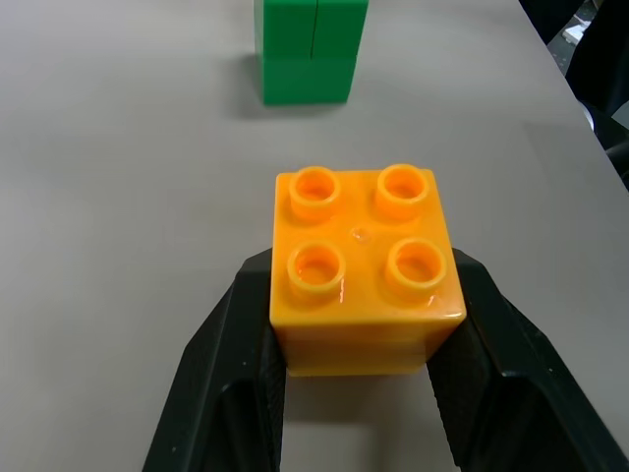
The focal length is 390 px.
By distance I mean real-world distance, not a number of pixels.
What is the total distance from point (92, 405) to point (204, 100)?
0.099 m

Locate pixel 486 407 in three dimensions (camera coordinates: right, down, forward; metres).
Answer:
(0.028, 0.028, 0.062)

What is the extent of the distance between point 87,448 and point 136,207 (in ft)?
0.195

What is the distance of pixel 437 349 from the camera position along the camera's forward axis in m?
0.079

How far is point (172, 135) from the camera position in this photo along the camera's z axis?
124mm

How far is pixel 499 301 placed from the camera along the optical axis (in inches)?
2.77

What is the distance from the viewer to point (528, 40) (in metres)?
0.181

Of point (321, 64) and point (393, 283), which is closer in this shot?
point (393, 283)

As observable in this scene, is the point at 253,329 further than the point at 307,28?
No

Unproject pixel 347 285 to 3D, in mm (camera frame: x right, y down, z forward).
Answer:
(6, 9, 68)

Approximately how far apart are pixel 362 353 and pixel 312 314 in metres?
0.019

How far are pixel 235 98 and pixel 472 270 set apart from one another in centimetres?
10.0

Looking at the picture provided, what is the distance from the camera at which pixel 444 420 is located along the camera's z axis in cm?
7.9

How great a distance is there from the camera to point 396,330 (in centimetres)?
6.8

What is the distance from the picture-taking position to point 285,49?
0.119 meters

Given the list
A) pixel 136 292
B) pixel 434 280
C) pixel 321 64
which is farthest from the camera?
pixel 321 64

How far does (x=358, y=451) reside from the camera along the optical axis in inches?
3.04

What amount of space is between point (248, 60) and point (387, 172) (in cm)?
9.9

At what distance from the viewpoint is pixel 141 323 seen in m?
0.089

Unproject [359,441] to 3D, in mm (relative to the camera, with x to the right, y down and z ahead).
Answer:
(9, 42, 78)

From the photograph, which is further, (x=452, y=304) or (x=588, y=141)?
(x=588, y=141)

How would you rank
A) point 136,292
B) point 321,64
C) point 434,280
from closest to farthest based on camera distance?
1. point 434,280
2. point 136,292
3. point 321,64
